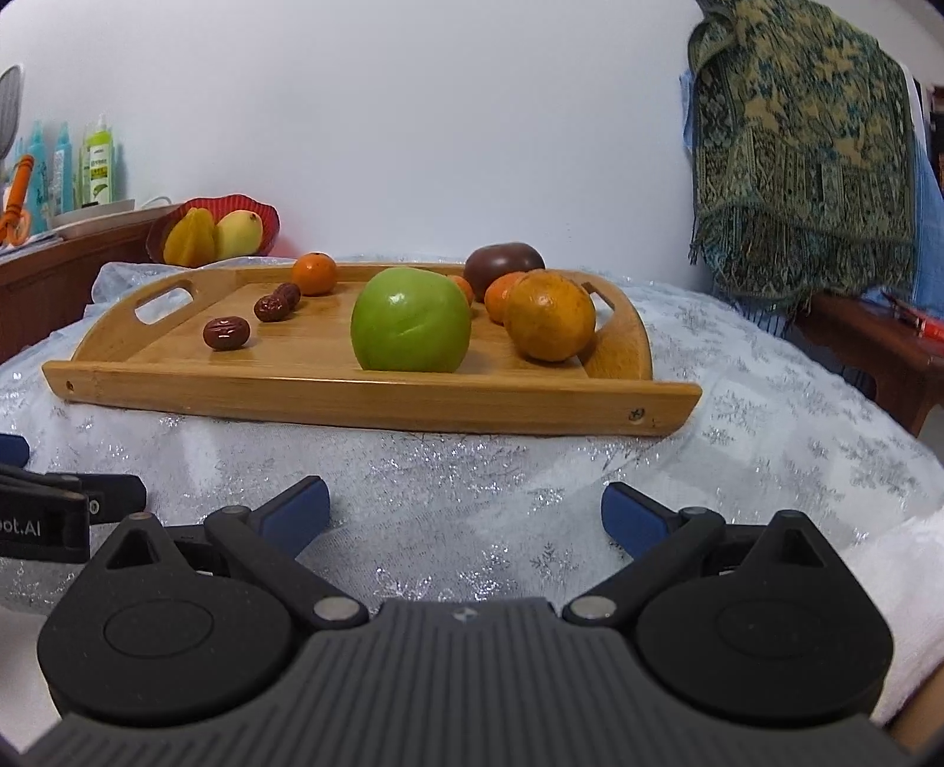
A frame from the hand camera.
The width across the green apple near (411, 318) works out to 5.6 centimeters.
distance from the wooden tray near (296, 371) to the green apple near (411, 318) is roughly 5.7 centimeters
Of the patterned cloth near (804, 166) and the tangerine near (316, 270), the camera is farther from the patterned cloth.
